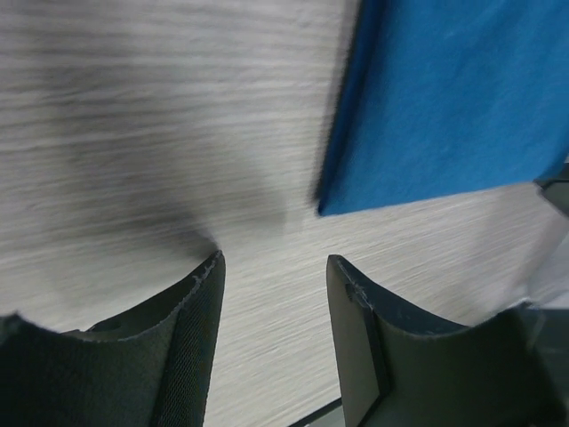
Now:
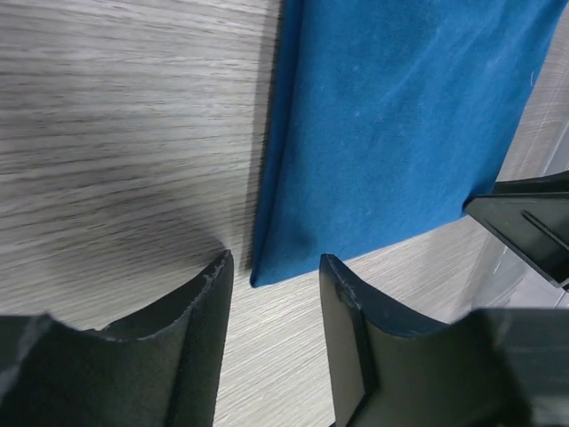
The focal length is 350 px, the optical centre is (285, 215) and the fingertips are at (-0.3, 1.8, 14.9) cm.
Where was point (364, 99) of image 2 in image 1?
[460, 16]
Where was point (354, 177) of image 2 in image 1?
[436, 106]
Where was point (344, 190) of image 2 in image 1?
[424, 120]
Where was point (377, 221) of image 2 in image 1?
[452, 160]
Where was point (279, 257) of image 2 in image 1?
[349, 186]
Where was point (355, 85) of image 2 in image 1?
[451, 1]
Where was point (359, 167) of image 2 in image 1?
[442, 96]
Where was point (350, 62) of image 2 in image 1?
out of view
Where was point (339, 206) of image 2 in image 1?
[416, 137]
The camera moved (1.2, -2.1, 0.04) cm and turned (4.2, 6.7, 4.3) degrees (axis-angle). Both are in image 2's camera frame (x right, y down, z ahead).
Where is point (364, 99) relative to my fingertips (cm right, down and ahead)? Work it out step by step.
Match in image 1: (460, 16)
Lens distortion: small
Without the rotation = (460, 16) rotated by (-4.2, -6.7, -4.3) degrees = (393, 47)
Disparity in y = 47 - 99 = -52 px
Pixels from centre = 47 - 215 = -168 px
Depth = (focal length * move down - pixels from centre * move ahead) / disparity = (350 * (-2.1) - (-168) * 0.04) / (-52) = (-735 - (-6.72)) / (-52) = -728.28 / (-52) = 14.0 cm
Right of the camera = (x - centre x) * depth / focal length = (364 - 285) * 14.0 / 350 = 3.2 cm
Down from the camera = (y - centre y) * depth / focal length = (99 - 215) * 14.0 / 350 = -4.6 cm
Offset = (right, down, depth) - fingertips = (3.2, -4.6, 14.0) - (-0.3, 1.8, 14.9) = (3.5, -6.4, -0.9) cm
Would the fingertips close on that exact spot? no
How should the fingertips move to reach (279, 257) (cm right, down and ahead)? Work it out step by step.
Match in image 1: (349, 186)
Lens distortion: small
Without the rotation = (349, 186) rotated by (-4.2, -6.7, -4.3) degrees = (306, 209)
Disparity in y = 209 - 257 = -48 px
Pixels from centre = 209 - 215 = -6 px
Depth = (focal length * move down - pixels from centre * move ahead) / disparity = (350 * (-2.1) - (-6) * 0.04) / (-48) = (-735 - (-0.24)) / (-48) = -734.76 / (-48) = 15.3 cm
Right of the camera = (x - centre x) * depth / focal length = (279 - 285) * 15.3 / 350 = -0.3 cm
Down from the camera = (y - centre y) * depth / focal length = (257 - 215) * 15.3 / 350 = 1.8 cm
Offset = (right, down, depth) - fingertips = (-0.3, 1.8, 15.3) - (-0.3, 1.8, 14.9) = (0.0, 0.0, 0.4) cm
Would the fingertips close on that exact spot? yes
